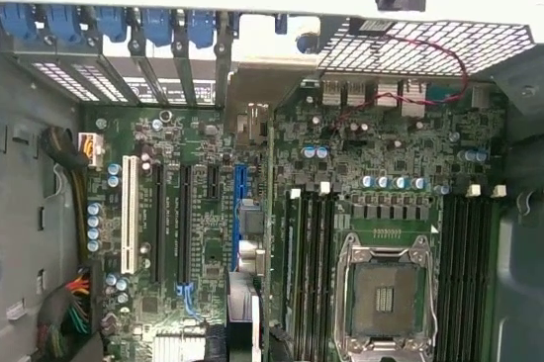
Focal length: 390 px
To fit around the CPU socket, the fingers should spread 3.1 inches.
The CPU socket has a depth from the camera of 12.0 inches.
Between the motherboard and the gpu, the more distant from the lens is the motherboard.
